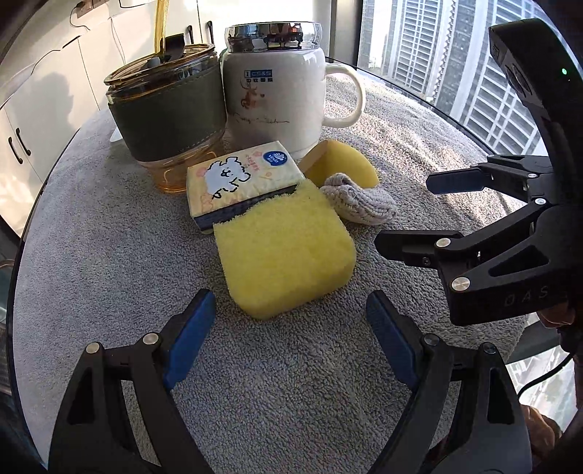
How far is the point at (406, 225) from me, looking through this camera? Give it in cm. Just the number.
15.0
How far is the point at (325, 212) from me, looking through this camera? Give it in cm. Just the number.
12.3
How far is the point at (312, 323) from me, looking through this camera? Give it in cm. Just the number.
11.2
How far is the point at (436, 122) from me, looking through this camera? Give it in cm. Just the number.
26.3
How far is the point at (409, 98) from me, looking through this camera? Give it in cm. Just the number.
31.8
